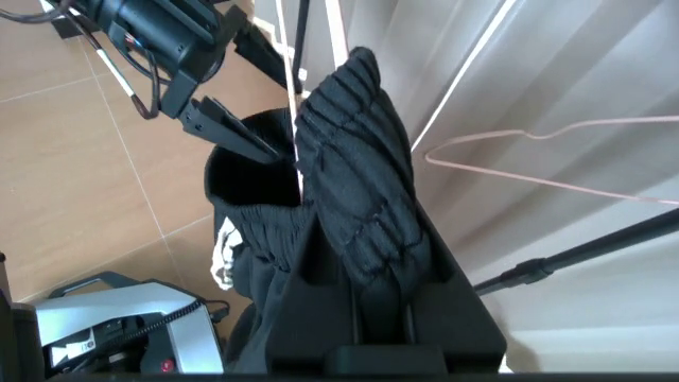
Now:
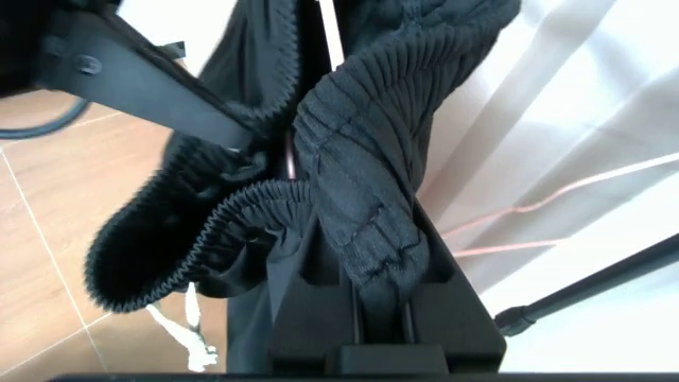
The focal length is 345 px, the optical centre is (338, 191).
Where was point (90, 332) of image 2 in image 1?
[167, 241]
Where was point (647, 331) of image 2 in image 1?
[677, 304]
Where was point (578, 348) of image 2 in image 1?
[604, 313]
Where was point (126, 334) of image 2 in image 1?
[194, 247]
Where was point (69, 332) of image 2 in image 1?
[151, 239]
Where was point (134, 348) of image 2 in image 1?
[200, 259]
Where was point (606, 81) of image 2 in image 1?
out of view
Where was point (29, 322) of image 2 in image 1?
[121, 227]
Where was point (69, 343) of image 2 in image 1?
[151, 248]
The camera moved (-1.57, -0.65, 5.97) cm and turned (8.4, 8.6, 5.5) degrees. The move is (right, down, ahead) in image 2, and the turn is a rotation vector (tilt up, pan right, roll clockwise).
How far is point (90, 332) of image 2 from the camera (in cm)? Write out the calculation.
In image 1: (167, 241)
Lens distortion: small
Without the rotation = (167, 241) rotated by (-8.4, -8.6, -5.5) degrees = (97, 323)
Parallax in y = 323 - 332 = -9 px, too small to triangulate
Depth ~ 102.5 cm
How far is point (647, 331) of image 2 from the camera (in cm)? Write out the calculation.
In image 1: (677, 304)
Lens distortion: small
Without the rotation = (677, 304) rotated by (-8.4, -8.6, -5.5) degrees = (611, 316)
Parallax in x = 611 - 647 = -36 px
Pixels from centre = 611 - 338 = 273 px
Depth = (focal length * move right - pixels from centre * move ahead) / parallax = (345 * (-1.57) - 273 * 5.97) / (-36) = (-541.65 - 1629.81) / (-36) = -2171.46 / (-36) = 60.3 cm
